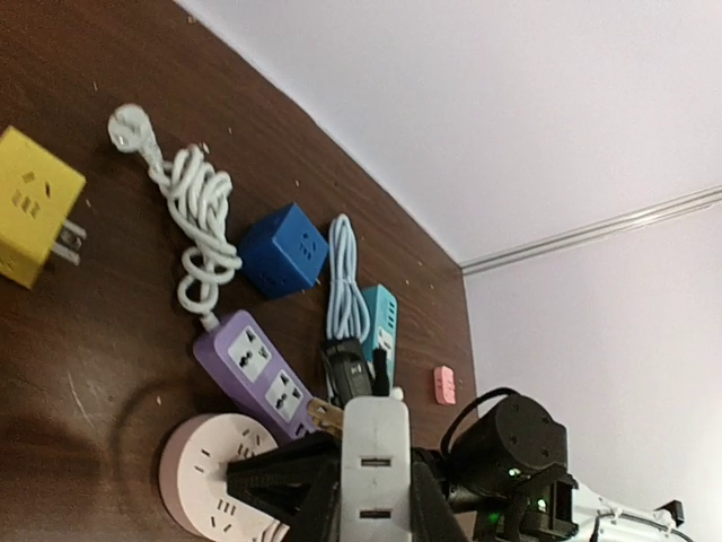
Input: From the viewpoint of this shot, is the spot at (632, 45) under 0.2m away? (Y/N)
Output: N
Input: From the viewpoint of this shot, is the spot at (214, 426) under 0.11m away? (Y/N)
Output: N
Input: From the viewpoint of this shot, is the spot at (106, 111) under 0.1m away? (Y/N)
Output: N
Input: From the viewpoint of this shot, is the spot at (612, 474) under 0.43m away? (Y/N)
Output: N
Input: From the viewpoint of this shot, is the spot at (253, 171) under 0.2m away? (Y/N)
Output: N
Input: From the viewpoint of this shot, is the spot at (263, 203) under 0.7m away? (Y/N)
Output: Y
